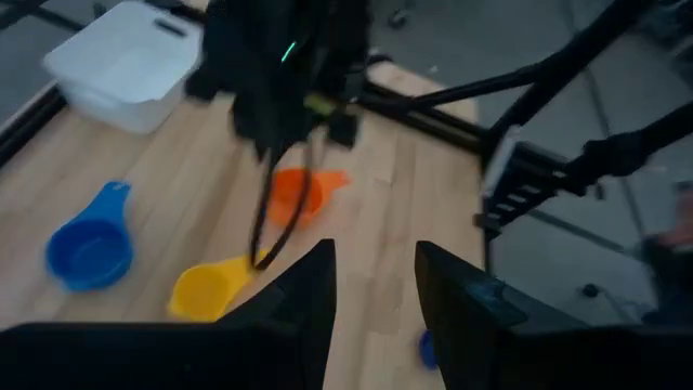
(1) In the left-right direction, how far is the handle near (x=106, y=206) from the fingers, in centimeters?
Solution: 30.6 to the left
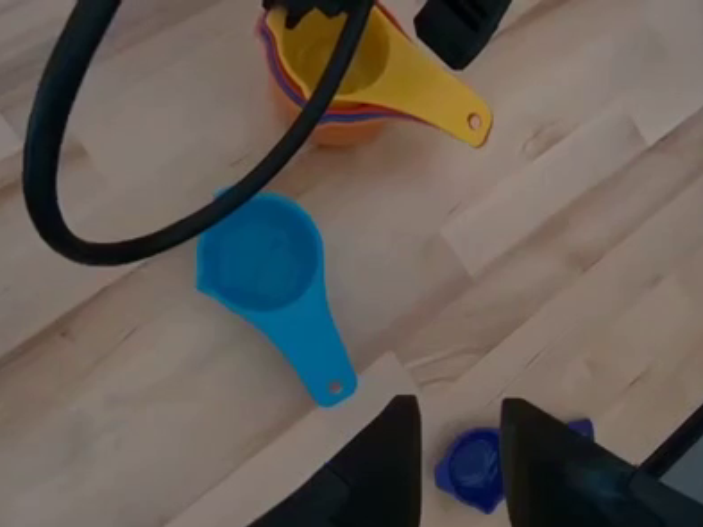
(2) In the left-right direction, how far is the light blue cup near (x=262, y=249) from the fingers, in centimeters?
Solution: 10.5 to the left
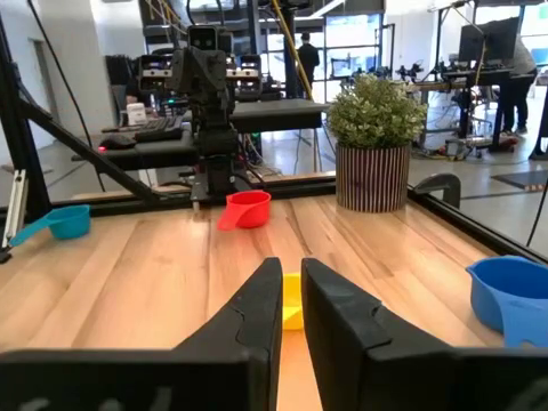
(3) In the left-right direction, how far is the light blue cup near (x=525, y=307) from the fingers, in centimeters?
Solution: 21.8 to the right
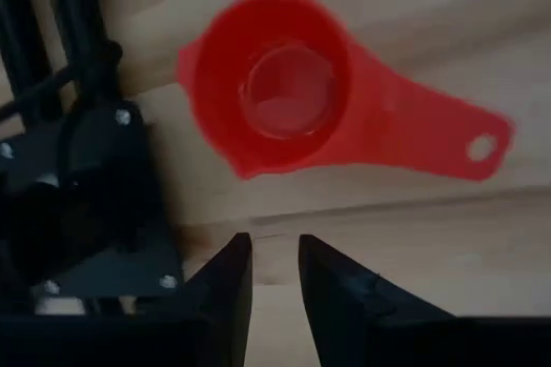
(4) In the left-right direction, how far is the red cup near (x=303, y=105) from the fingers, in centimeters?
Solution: 1.9 to the right
